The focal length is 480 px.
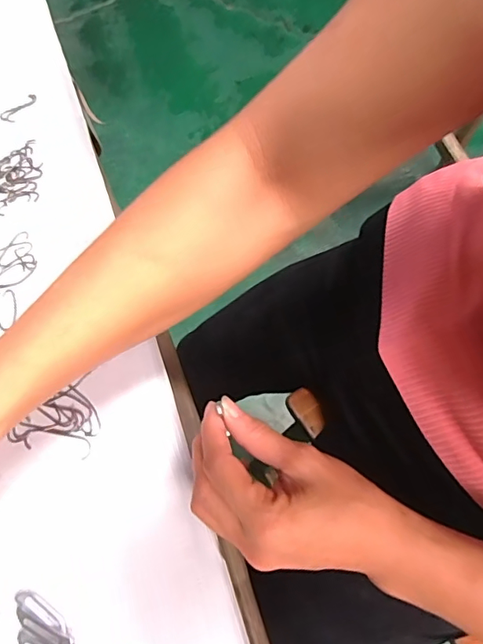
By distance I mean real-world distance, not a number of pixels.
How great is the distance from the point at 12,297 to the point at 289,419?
80.3 centimetres

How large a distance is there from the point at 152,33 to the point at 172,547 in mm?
1731

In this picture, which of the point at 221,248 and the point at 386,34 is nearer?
the point at 386,34

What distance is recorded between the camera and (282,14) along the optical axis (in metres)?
1.667

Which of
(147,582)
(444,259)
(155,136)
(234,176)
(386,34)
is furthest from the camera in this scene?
(155,136)

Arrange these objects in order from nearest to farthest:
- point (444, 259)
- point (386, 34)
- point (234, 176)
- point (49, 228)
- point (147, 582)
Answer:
point (386, 34) → point (234, 176) → point (147, 582) → point (444, 259) → point (49, 228)

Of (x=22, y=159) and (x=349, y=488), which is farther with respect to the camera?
(x=22, y=159)

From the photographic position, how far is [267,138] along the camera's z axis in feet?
0.790

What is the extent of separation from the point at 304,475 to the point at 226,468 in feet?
0.137

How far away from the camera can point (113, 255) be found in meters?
0.248

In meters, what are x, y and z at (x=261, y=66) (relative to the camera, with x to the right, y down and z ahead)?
(0.055, -0.823, 1.532)

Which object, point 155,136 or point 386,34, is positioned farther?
point 155,136

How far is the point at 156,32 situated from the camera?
5.263ft

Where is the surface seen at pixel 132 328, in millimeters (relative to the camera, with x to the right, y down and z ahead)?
(-62, 3, 262)

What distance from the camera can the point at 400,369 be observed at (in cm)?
34.5

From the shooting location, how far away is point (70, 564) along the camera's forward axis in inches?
12.09

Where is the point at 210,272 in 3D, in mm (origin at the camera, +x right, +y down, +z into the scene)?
(-19, -28, 267)

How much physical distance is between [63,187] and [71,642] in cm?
34.7

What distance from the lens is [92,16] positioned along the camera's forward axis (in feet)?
5.381

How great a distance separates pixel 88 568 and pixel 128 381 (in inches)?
4.91

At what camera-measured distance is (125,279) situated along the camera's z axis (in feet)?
0.813

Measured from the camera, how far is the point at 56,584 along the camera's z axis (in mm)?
302

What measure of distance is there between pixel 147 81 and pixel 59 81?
3.859 feet
